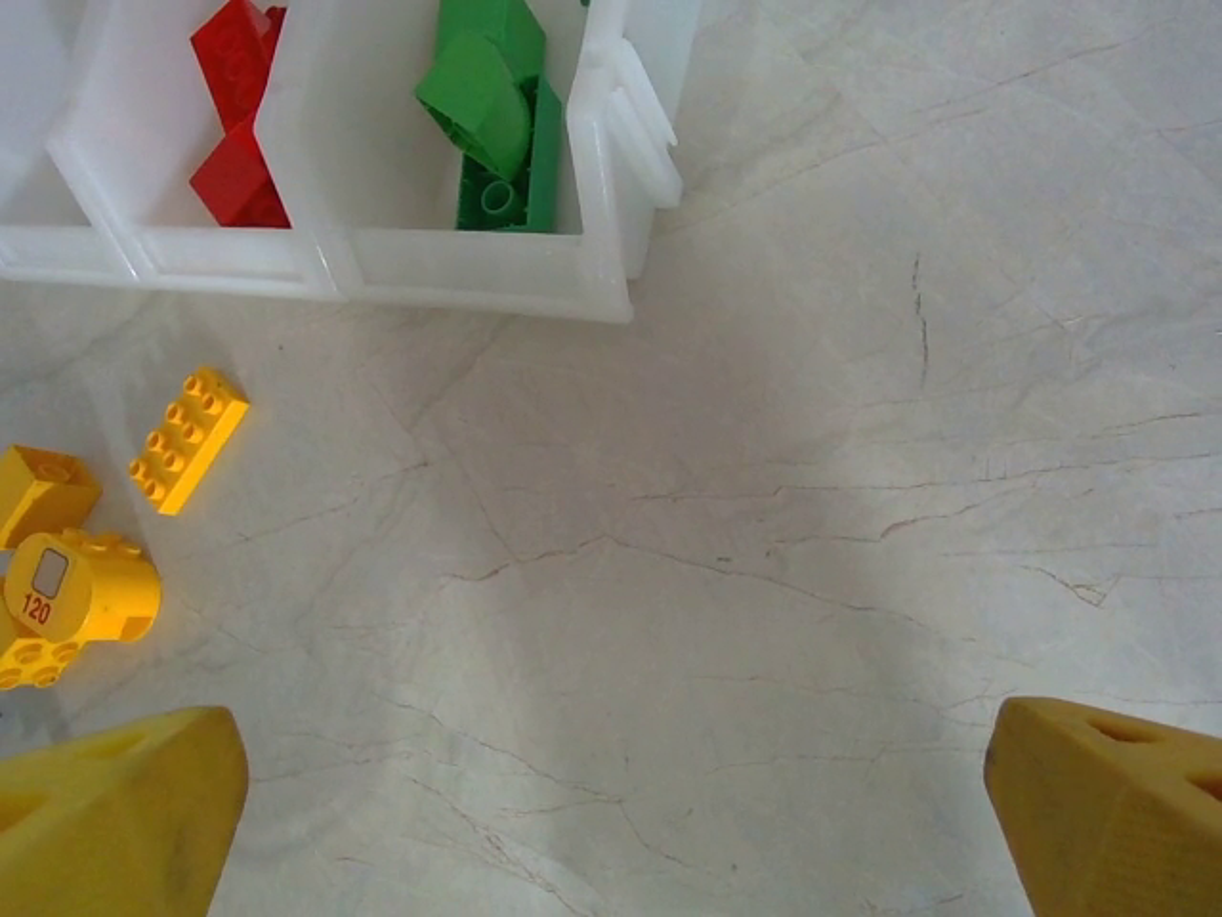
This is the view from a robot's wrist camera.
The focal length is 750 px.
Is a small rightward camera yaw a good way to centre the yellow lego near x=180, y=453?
no
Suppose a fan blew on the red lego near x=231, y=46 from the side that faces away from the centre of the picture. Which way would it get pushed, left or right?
right
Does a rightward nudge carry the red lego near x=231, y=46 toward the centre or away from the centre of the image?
toward the centre
